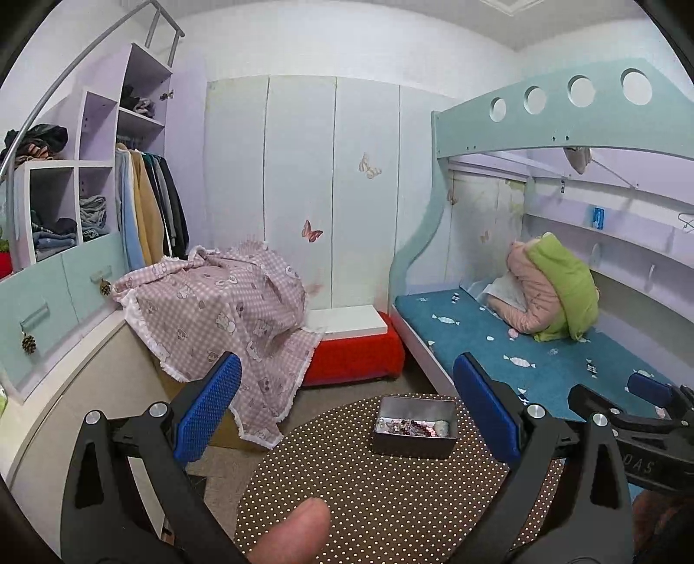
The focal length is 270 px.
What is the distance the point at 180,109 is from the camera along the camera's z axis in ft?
3.466

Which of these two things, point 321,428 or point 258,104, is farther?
point 258,104

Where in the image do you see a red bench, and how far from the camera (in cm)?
(351,347), 141.8 cm

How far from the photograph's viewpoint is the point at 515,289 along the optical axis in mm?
1352

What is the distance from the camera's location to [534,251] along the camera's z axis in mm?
1226

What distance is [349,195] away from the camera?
151.2 centimetres

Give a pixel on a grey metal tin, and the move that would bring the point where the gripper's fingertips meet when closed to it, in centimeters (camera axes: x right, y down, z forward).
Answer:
(416, 429), offset (13.5, 25.7, 31.6)

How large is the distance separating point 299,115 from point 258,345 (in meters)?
1.244

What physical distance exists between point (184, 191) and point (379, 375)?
61.73 inches

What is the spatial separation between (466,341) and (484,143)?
3.207ft

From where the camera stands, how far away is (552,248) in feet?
3.843

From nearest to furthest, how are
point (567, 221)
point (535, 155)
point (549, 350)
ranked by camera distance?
point (549, 350), point (567, 221), point (535, 155)

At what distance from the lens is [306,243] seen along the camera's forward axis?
155.9 cm

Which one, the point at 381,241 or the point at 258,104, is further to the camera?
the point at 381,241

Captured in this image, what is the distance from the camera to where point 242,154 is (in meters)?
1.309

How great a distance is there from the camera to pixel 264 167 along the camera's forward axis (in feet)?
4.474

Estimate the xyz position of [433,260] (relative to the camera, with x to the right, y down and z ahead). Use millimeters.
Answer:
(581, -126, 1732)

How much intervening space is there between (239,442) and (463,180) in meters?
2.011

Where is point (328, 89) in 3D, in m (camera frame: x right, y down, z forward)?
(-0.105, -1.114, 1.273)
